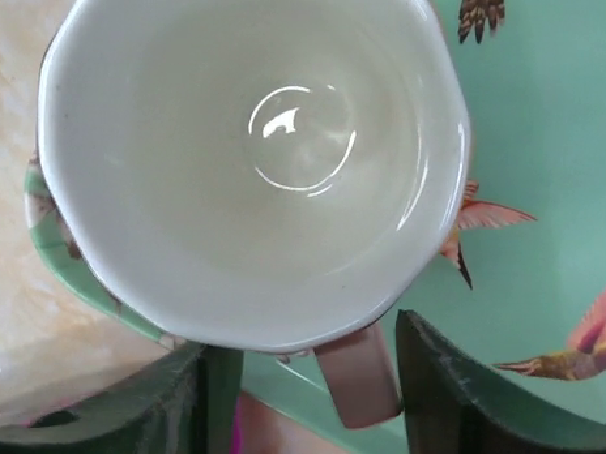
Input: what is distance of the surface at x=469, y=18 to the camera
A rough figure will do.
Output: 20 centimeters
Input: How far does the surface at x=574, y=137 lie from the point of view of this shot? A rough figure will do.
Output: 20 centimeters
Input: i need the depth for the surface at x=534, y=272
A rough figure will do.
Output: 21 centimeters
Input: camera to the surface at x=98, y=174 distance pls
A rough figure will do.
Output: 11 centimeters
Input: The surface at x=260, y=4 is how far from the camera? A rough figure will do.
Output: 10 centimeters
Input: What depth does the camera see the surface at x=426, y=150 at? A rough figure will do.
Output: 10 centimeters
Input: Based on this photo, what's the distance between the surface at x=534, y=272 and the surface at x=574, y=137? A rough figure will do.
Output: 6 centimeters
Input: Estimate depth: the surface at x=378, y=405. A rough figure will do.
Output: 12 centimeters
